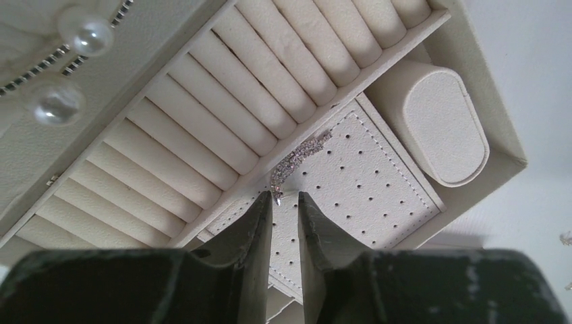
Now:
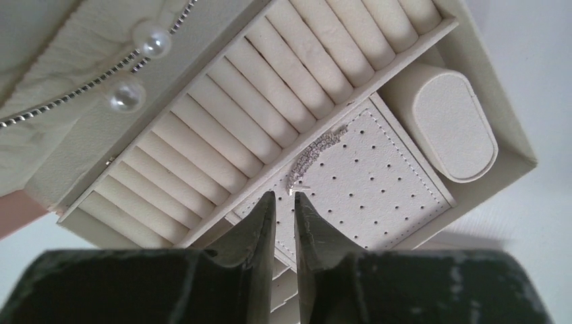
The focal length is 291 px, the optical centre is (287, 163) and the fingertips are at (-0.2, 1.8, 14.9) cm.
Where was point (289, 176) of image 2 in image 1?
[268, 187]
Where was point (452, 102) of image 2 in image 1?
[444, 102]
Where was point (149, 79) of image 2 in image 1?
[93, 82]
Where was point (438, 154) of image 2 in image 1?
[429, 159]
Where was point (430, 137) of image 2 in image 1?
[421, 140]
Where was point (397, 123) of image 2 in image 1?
[386, 125]
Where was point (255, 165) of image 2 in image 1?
[230, 176]
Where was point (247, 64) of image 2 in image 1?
[215, 62]
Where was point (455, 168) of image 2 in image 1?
[446, 172]
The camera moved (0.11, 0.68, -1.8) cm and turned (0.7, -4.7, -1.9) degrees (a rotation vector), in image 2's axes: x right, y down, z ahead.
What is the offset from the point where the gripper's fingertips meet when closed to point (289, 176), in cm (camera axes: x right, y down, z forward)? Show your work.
Same point in image 1: (268, 187)
Lens distortion: small
Corrected for the turn = (268, 187) rotated by (-0.7, 4.7, 1.9) degrees = (291, 190)
Disparity in y = 190 - 176 = 14 px
Pixels from centre = 190 - 163 = 27 px
Depth = (focal length × move down - pixels from centre × move ahead) / disparity = (291 × 0.68 - 27 × (-1.8)) / 14 = (197.88 - (-48.6)) / 14 = 246.48 / 14 = 17.6 cm
Right of the camera = (x - centre x) × depth / focal length = (289 - 287) × 17.6 / 291 = 0.1 cm
Down from the camera = (y - centre y) × depth / focal length = (176 - 163) × 17.6 / 291 = 0.8 cm
From the fingertips = (right, down, depth) - fingertips = (0.1, 0.8, 17.6) - (-0.2, 1.8, 14.9) = (0.3, -1.0, 2.7) cm
Would closing now pinch that exact spot? no
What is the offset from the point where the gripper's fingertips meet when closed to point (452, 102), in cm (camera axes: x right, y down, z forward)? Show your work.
Same point in image 1: (444, 102)
Lens distortion: small
Corrected for the turn = (444, 102) rotated by (-0.7, 4.7, 1.9) degrees = (478, 109)
Disparity in x = 478 - 452 = 26 px
Pixels from centre = 478 - 287 = 191 px
Depth = (focal length × move right - pixels from centre × move ahead) / disparity = (291 × 0.11 - 191 × (-1.8)) / 26 = (32.01 - (-343.8)) / 26 = 375.81 / 26 = 14.5 cm
Right of the camera = (x - centre x) × depth / focal length = (452 - 287) × 14.5 / 291 = 8.2 cm
Down from the camera = (y - centre y) × depth / focal length = (102 - 163) × 14.5 / 291 = -3.0 cm
From the fingertips = (right, down, depth) - fingertips = (8.2, -3.0, 14.5) - (-0.2, 1.8, 14.9) = (8.4, -4.8, -0.4) cm
Would closing now pinch that exact spot? no
